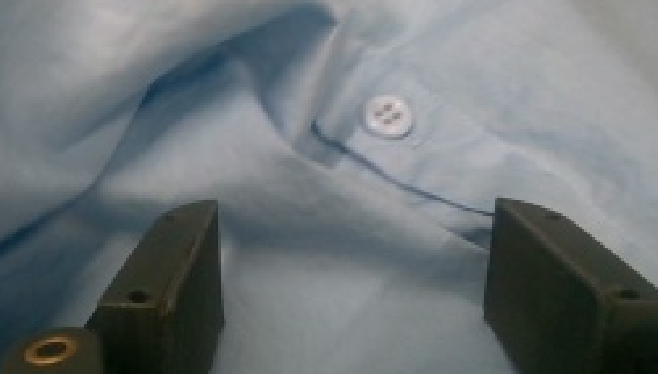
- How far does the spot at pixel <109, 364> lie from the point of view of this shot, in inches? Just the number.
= 2.6
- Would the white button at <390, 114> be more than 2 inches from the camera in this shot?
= yes
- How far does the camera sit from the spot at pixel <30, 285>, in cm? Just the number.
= 9.0
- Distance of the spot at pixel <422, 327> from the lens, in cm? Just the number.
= 10.7
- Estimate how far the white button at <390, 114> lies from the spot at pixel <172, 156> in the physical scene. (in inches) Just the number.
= 2.0
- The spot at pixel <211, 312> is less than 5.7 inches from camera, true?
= yes
